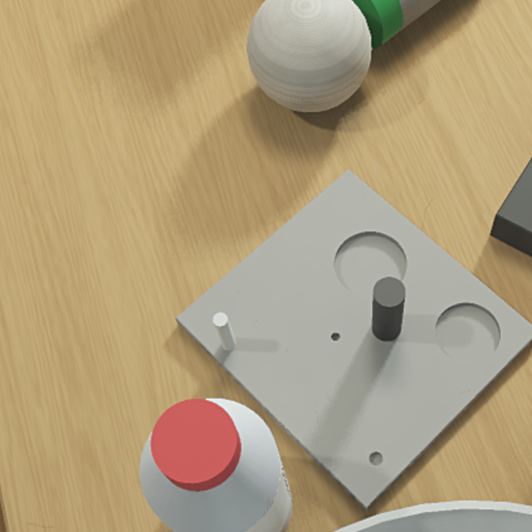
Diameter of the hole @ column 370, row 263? 0.037 m
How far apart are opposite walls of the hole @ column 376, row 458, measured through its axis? 0.006 m
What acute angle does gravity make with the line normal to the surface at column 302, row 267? 0°
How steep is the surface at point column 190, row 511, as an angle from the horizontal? 60°
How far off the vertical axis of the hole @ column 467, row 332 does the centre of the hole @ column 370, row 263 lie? 0.061 m
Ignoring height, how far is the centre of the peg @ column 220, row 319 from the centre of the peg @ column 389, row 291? 0.078 m
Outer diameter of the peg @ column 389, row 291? 0.015 m
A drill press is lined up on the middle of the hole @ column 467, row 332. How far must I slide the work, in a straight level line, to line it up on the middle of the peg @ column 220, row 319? 0.117 m
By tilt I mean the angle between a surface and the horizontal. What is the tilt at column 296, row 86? 75°
